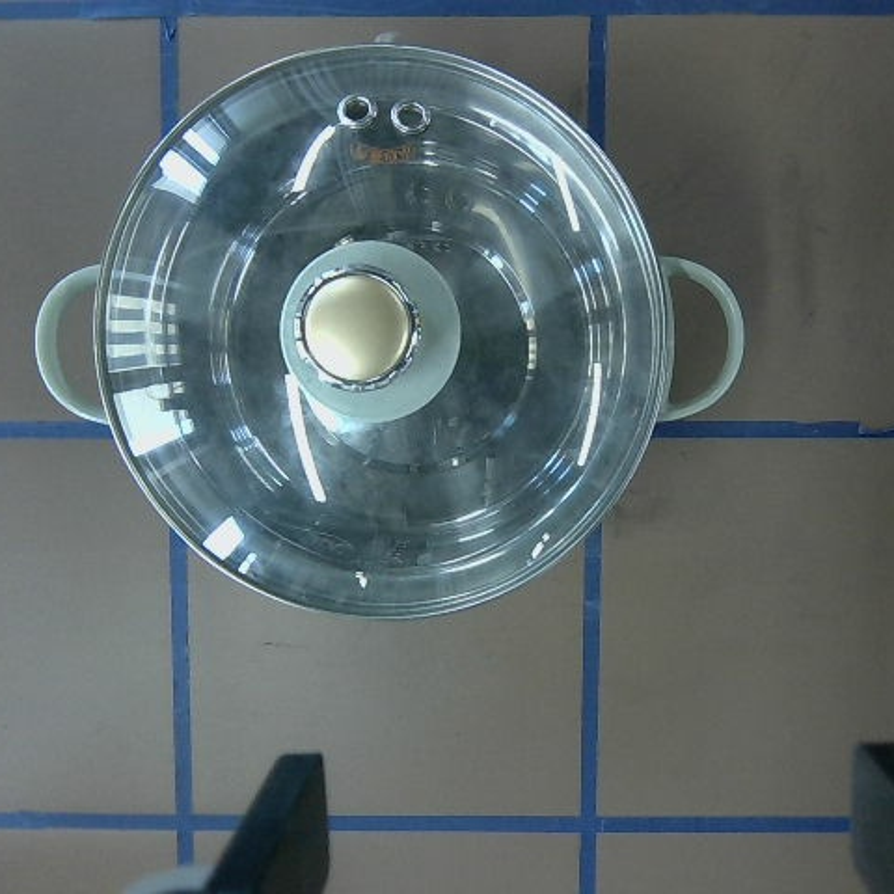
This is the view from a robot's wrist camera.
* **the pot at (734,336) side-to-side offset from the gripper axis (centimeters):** right 7.9
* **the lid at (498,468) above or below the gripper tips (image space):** above
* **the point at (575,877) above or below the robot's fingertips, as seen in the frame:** below
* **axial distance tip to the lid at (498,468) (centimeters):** 27.6
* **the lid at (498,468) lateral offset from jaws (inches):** left 0.9
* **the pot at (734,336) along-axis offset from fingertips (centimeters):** 21.4
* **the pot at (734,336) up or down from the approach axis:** up
